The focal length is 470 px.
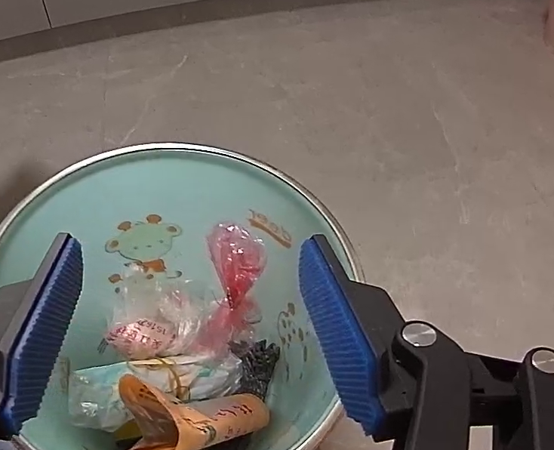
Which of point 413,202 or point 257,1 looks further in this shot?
point 257,1

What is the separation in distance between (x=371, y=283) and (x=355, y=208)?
0.143 m

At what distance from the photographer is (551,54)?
106.3 centimetres

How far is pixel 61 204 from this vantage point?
27.9cm

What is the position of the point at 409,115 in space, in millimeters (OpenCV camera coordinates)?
(278, -213, 918)

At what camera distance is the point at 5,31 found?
0.965m

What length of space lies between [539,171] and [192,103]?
0.734m

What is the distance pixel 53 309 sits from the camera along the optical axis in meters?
0.089

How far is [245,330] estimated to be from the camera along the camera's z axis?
401 mm

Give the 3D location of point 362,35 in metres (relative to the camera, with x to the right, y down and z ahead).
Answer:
(0.229, -0.463, 1.095)

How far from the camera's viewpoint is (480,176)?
82.0 centimetres

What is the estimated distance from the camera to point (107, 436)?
12.38 inches

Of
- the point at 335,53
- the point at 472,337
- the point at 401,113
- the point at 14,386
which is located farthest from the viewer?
the point at 335,53

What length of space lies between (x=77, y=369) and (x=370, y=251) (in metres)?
0.493

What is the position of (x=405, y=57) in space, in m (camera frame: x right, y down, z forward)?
(0.321, -0.382, 1.040)

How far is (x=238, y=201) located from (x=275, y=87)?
70.9 centimetres

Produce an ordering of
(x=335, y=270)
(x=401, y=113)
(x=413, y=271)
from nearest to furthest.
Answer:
(x=335, y=270) → (x=413, y=271) → (x=401, y=113)

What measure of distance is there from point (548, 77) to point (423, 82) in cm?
37.2

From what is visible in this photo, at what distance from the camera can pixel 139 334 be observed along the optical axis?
0.370 meters

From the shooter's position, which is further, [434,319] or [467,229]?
[467,229]

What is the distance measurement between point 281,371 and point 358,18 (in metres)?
1.017

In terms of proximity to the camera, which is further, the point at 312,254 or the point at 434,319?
the point at 434,319

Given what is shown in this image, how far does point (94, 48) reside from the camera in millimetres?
1065
